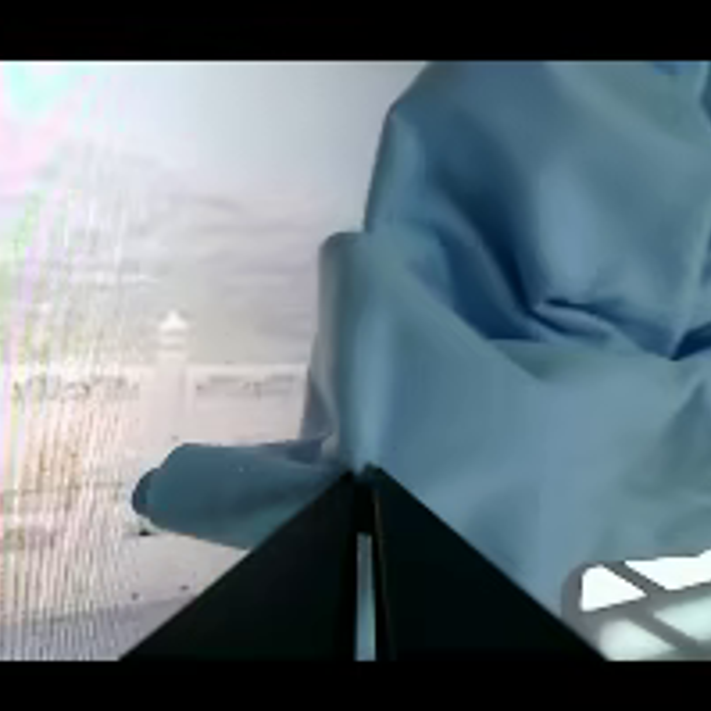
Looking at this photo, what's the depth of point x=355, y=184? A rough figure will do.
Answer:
288 mm
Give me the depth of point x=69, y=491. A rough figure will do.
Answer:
269 mm
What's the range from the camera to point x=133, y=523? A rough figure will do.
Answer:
281 mm
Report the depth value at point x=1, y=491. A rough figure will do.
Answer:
259 mm
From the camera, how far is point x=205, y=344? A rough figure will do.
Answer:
279 mm
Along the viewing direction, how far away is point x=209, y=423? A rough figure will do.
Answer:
286 mm
